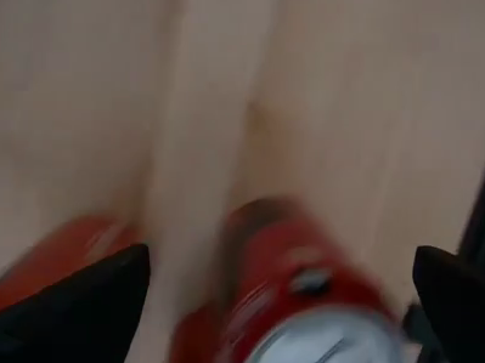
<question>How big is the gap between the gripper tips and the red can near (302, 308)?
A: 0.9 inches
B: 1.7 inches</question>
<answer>A</answer>
